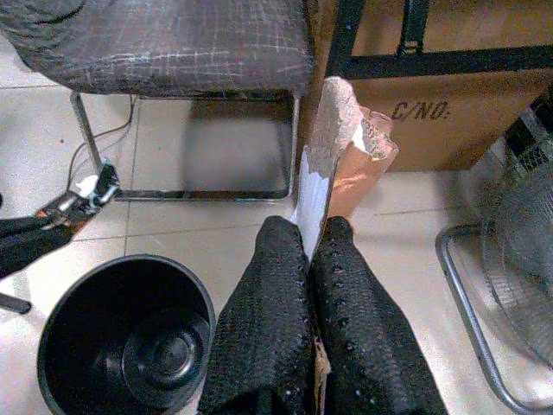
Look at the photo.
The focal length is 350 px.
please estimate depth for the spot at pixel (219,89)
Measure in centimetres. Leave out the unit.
62.0

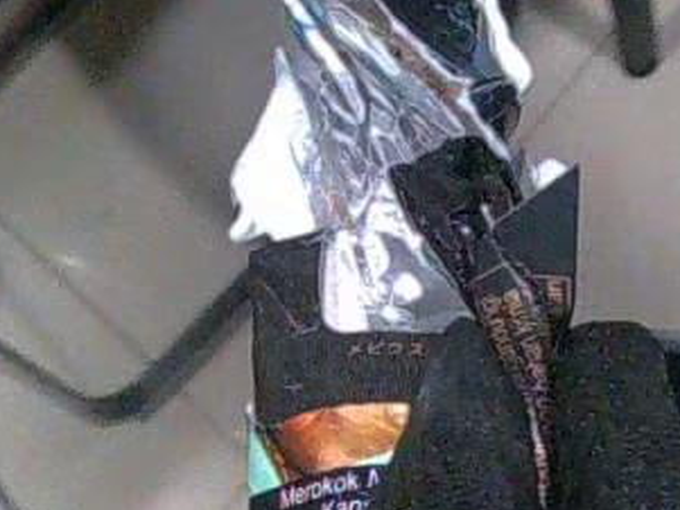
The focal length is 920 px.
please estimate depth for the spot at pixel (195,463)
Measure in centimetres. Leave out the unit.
76.4

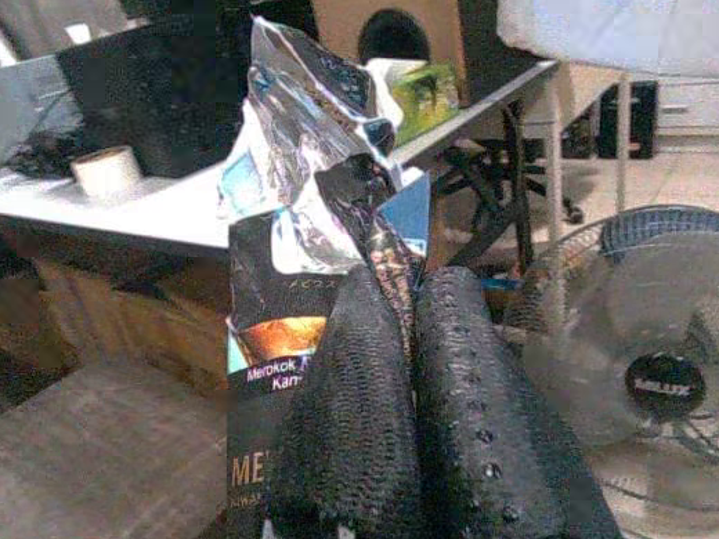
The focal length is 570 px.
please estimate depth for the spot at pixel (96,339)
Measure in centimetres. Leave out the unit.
114.9

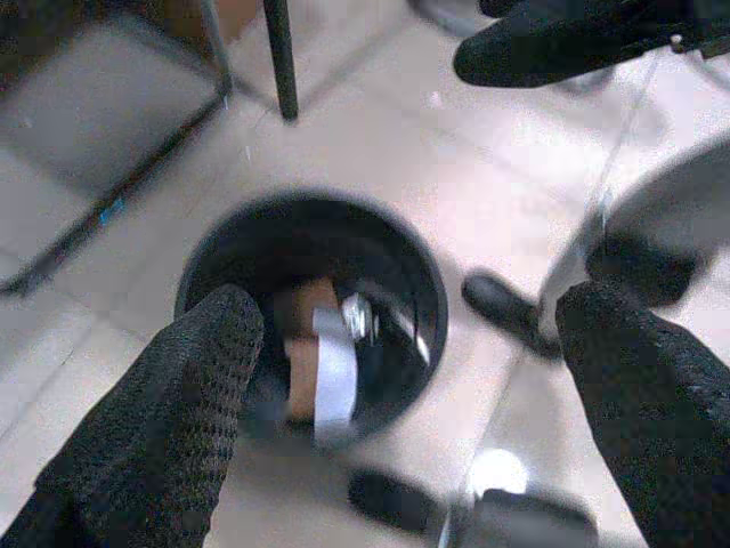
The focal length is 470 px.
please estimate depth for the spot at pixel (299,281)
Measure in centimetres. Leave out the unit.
67.6

